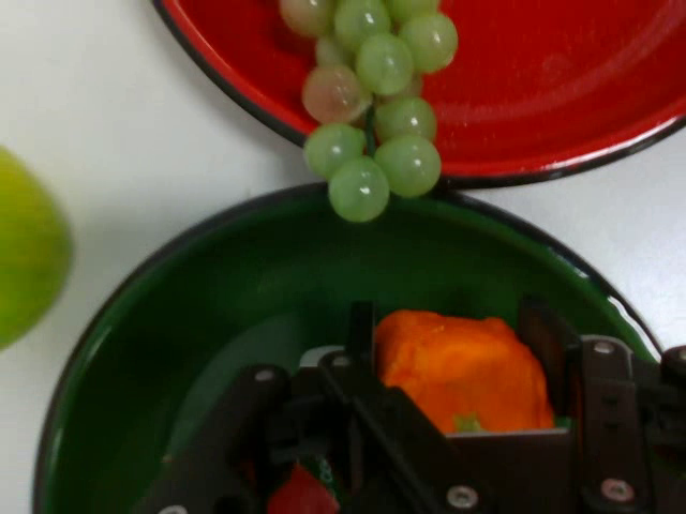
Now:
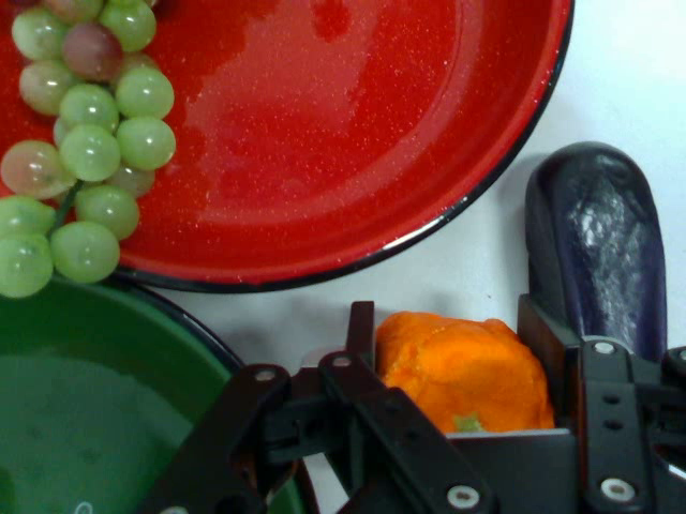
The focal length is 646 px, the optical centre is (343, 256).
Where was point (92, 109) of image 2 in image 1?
[369, 19]
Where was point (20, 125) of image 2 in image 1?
[269, 58]
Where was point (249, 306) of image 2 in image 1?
[533, 196]
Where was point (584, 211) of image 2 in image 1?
out of view
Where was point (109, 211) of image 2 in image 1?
[414, 121]
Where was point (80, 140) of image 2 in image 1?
[379, 51]
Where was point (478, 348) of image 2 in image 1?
moved
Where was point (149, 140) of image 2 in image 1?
[437, 38]
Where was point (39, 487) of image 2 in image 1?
hidden
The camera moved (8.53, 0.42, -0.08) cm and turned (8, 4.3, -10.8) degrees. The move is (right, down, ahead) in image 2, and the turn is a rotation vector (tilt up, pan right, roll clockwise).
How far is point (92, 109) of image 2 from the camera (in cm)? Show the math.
Match in image 1: (369, 19)
Lens distortion: small
Without the rotation = (369, 19) rotated by (-8, -4.3, 10.8) degrees = (355, 121)
Shift in x = 355 - 92 = 263 px
Pixels from centre = 355 - 343 = 12 px
Depth = (focal length × move right - pixels from centre × move ahead) / shift = (646 × 8.53 - 12 × (-0.08)) / 263 = (5510.38 - (-0.96)) / 263 = 5511.34 / 263 = 21.0 cm
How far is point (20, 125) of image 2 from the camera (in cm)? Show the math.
Match in image 1: (269, 58)
Lens distortion: small
Without the rotation = (269, 58) rotated by (-8, -4.3, 10.8) degrees = (252, 137)
Shift in x = 252 - 20 = 232 px
Pixels from centre = 252 - 343 = -91 px
Depth = (focal length × move right - pixels from centre × move ahead) / shift = (646 × 8.53 - (-91) × (-0.08)) / 232 = (5510.38 - 7.28) / 232 = 5503.1 / 232 = 23.7 cm
